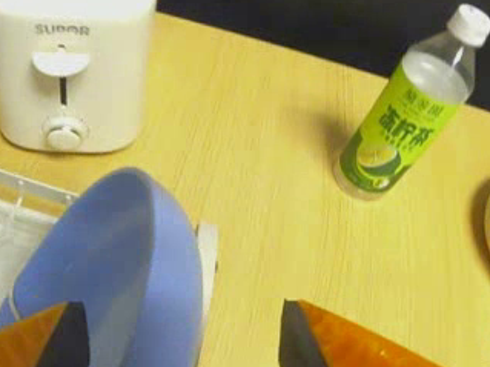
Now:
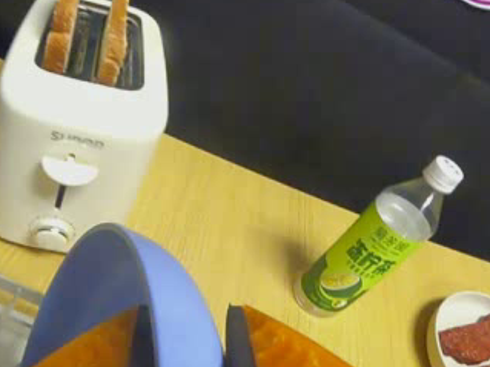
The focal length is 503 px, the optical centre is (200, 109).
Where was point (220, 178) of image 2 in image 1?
[249, 59]
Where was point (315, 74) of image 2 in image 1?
out of view
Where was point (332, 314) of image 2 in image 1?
[377, 196]
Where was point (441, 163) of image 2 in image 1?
[465, 12]
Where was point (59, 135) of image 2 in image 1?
[43, 28]
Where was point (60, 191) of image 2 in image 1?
[61, 85]
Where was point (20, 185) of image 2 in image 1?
[22, 86]
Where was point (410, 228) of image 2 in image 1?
[444, 88]
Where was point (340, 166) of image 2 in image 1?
[382, 43]
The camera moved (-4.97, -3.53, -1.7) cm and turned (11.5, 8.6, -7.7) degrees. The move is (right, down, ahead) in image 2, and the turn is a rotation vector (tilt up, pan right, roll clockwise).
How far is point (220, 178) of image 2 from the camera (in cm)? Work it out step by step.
Match in image 1: (249, 59)
Lens distortion: too large to triangulate
Depth by eye ≈ 58.0 cm
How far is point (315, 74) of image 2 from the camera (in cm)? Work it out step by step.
Match in image 1: out of view, so can't triangulate
Depth by eye ≈ 61.3 cm
